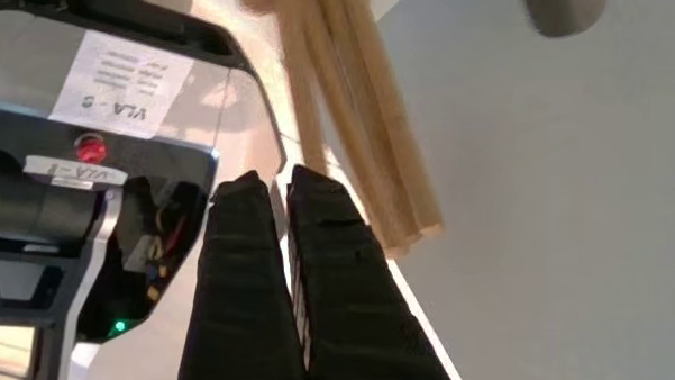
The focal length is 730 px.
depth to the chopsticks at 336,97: 0.217 meters
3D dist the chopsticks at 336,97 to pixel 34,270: 0.658 meters
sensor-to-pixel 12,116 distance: 0.595 meters
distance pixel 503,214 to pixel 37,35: 0.456 meters
